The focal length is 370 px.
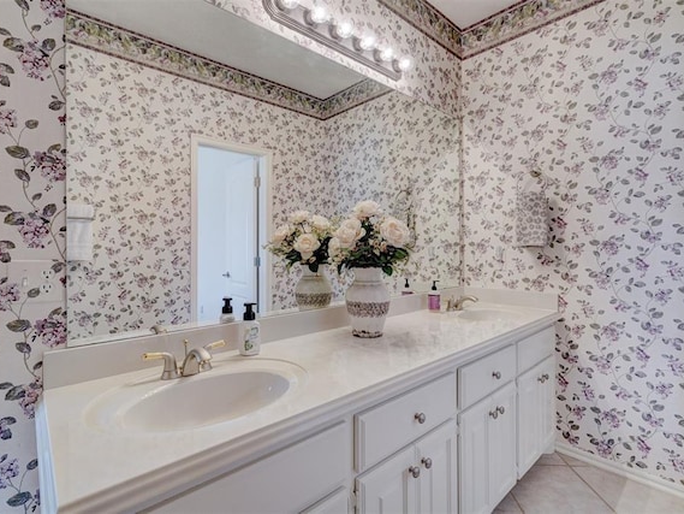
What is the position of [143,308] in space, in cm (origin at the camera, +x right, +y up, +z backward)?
(-64, -17, -116)

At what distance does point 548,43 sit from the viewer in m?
2.12

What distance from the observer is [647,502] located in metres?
1.73

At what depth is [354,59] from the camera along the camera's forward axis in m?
1.81

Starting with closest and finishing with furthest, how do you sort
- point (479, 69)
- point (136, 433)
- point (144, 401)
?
1. point (136, 433)
2. point (144, 401)
3. point (479, 69)

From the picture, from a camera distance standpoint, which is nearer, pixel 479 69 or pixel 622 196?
pixel 622 196

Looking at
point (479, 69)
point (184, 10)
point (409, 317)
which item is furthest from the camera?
point (479, 69)

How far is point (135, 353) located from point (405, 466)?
0.86 meters

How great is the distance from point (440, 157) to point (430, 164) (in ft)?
0.39

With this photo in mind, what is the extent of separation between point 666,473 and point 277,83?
2.54 m

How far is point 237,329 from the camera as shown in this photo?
4.19 ft

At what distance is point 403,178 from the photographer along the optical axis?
213 cm

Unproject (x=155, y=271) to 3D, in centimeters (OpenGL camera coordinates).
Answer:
(-62, -5, -120)

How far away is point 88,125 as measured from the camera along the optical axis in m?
1.05

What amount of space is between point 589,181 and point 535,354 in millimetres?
951

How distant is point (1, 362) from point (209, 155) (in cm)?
85

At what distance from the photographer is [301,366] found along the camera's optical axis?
1.11 metres

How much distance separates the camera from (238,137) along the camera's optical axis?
143 centimetres

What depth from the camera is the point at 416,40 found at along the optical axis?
7.08 ft

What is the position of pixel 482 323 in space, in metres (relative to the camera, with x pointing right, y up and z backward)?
(0.66, -0.31, -1.77)

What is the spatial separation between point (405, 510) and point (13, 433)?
106 centimetres

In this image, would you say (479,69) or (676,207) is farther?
(479,69)

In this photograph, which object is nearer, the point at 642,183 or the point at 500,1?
the point at 642,183
